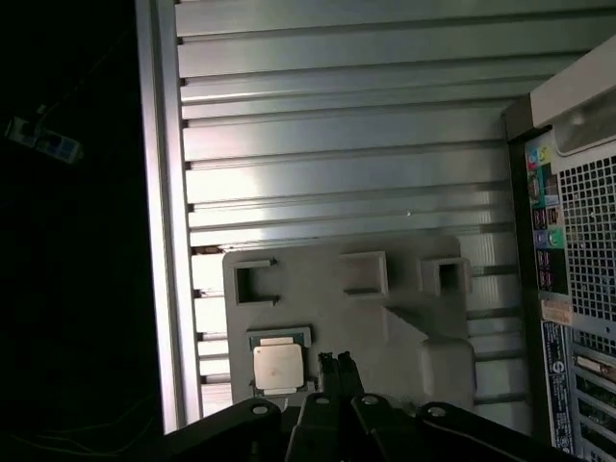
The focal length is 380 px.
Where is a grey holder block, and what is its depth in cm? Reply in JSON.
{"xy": [441, 274], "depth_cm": 33.8}
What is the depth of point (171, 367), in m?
0.349
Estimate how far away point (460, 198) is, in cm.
35.4
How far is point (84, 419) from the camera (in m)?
1.157
